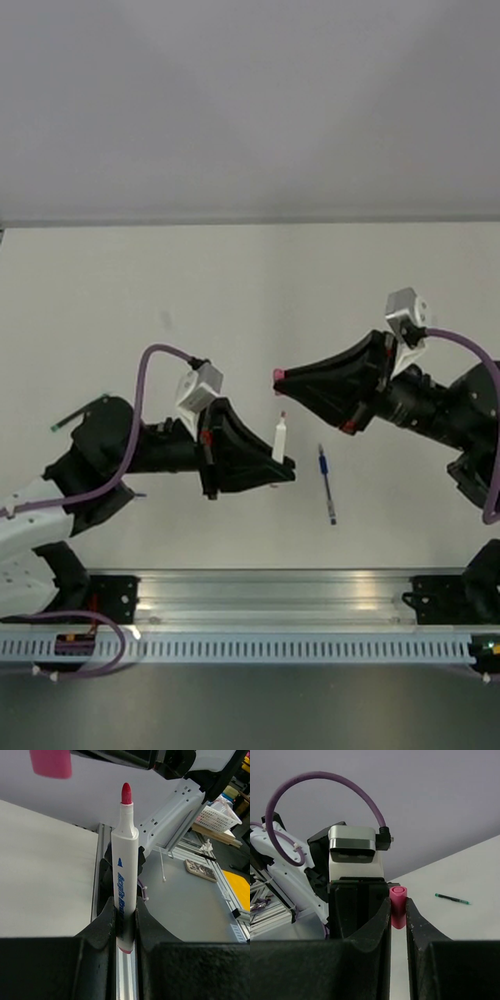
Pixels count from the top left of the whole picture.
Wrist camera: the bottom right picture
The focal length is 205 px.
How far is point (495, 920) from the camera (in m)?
0.529
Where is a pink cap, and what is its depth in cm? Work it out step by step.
Pixel: (398, 898)
Edges: (398, 886), (398, 929)
Size in the image = 929 − 886 = 43 px
True size ≈ 3.2 cm
Depth = focal length × true size ÷ size in the image = 205 × 3.2 ÷ 43 = 15.3 cm
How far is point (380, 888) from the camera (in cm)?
20.9
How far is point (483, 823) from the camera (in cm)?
86.1
